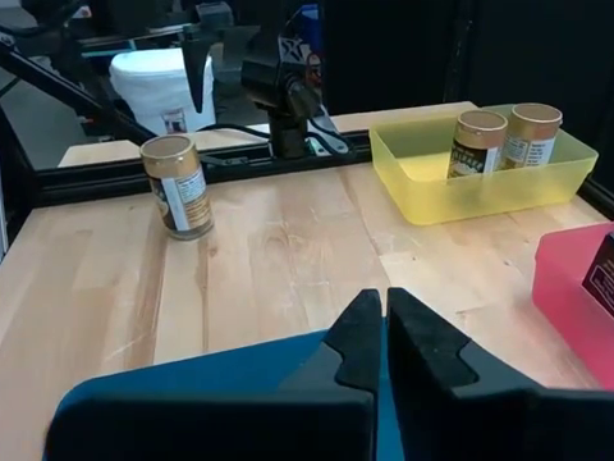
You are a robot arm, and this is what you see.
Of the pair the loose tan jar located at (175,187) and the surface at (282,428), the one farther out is the loose tan jar located at (175,187).
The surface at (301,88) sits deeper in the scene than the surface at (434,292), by 126 mm.
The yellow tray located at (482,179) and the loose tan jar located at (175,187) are 348 mm apart.
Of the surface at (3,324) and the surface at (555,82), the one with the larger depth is the surface at (555,82).
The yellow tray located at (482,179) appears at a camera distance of 472 mm.
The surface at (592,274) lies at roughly 368 mm from the camera.
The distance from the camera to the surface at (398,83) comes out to 1360 mm.
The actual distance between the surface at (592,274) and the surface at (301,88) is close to 396 mm.
